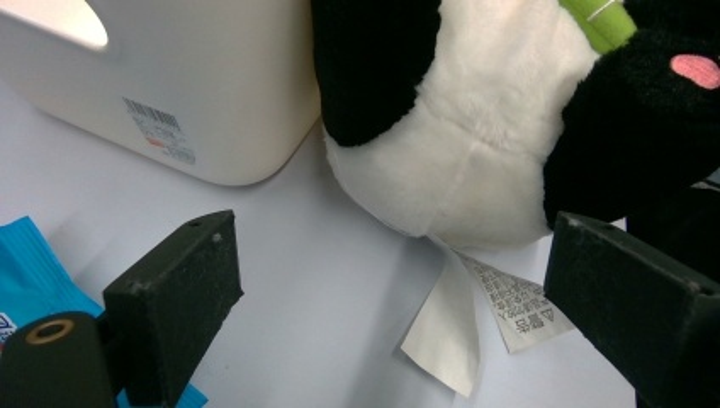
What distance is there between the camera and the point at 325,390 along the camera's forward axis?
0.518 feet

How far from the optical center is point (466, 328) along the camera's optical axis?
17.8 cm

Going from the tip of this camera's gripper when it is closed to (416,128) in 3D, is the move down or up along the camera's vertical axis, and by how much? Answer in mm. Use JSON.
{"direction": "up", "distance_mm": 36}

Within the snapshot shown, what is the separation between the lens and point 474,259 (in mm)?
197

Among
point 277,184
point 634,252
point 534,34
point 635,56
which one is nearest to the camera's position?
point 634,252

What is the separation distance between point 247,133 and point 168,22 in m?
0.053

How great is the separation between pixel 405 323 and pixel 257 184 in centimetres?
10.8

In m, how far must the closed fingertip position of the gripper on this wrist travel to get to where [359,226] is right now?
0.087

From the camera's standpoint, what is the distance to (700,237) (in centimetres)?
28.8

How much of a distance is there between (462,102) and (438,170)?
0.026 metres

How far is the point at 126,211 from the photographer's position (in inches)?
7.42

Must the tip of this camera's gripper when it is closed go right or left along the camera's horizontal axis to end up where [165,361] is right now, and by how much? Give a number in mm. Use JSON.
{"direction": "left", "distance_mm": 43}

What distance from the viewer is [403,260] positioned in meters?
0.193

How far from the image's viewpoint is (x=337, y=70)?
129mm

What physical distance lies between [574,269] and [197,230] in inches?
3.45

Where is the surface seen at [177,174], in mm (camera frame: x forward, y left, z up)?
(203, 101, 17)

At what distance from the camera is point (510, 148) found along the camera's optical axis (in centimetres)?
13.2

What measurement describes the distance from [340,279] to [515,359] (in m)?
0.091

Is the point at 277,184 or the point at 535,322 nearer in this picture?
the point at 535,322

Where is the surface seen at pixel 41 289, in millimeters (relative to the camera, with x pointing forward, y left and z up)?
(134, 117, -31)

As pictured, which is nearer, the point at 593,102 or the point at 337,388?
the point at 593,102

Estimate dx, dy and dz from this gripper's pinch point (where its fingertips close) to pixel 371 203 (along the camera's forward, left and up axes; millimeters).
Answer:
(48, 5, 8)

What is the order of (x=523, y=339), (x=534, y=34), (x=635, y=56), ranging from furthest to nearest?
1. (x=523, y=339)
2. (x=534, y=34)
3. (x=635, y=56)

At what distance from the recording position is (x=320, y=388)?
158 millimetres

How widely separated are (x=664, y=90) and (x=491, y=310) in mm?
120

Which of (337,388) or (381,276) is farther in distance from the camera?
(381,276)

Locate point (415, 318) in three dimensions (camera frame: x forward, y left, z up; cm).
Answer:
(17.8, -2.7, -5.5)
